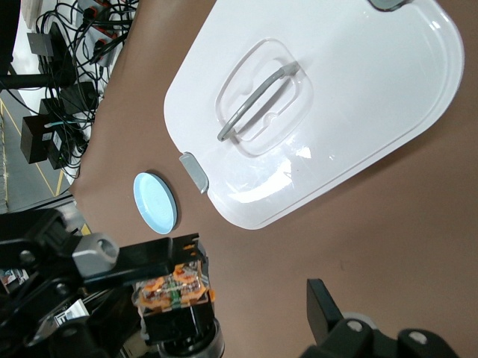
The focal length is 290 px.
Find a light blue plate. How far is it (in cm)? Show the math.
Position in the image: (153, 195)
Opposite edges: (143, 172), (167, 233)
Apparent span = √((167 − 143)² + (233 − 172)²) = 66 px
Real span ≈ 18.2 cm
Depth = focal length × real span ÷ apparent span = 290 × 18.2 ÷ 66 = 80.0 cm
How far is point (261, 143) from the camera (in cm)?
33.6
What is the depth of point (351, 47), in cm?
24.4
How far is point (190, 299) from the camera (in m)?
0.168
